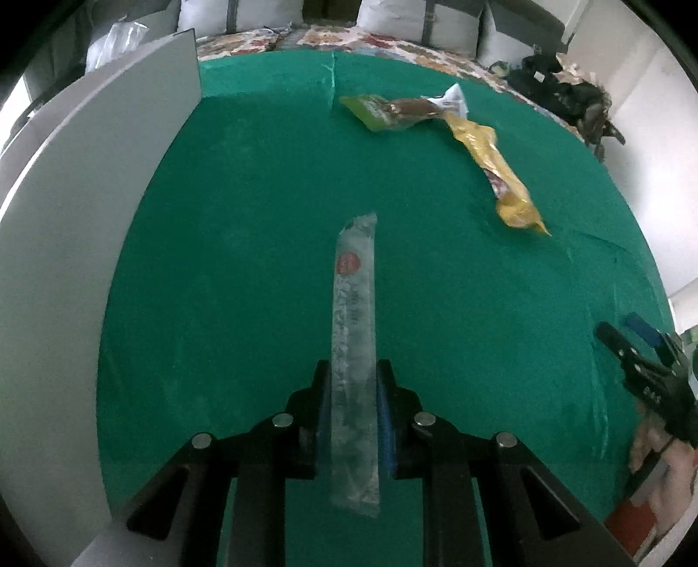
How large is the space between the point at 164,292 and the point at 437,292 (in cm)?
16.0

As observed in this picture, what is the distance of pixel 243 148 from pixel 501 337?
9.27 inches

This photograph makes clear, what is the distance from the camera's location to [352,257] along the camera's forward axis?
0.146 metres

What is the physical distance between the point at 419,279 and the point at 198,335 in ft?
0.416

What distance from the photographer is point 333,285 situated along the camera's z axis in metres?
0.144

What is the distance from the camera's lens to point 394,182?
7.28 inches

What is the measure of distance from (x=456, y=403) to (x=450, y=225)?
11.9 cm

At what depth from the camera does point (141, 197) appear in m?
0.147

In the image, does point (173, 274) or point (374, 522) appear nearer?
point (374, 522)

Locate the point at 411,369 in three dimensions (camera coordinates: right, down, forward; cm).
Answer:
(3.1, 3.6, 13.2)

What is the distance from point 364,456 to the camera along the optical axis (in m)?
0.100

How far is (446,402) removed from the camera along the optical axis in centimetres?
12.8

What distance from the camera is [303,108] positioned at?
0.214 meters

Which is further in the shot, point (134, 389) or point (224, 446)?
point (134, 389)

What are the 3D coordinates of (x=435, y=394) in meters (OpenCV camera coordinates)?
(0.044, 0.050, 0.129)

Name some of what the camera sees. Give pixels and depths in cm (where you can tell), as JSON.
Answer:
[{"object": "brown-and-green packet", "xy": [392, 111], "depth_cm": 20.7}, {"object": "white panel", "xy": [65, 244]}, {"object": "long clear packet", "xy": [354, 331]}]

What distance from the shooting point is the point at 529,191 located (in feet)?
0.720

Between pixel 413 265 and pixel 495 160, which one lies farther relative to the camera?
pixel 495 160
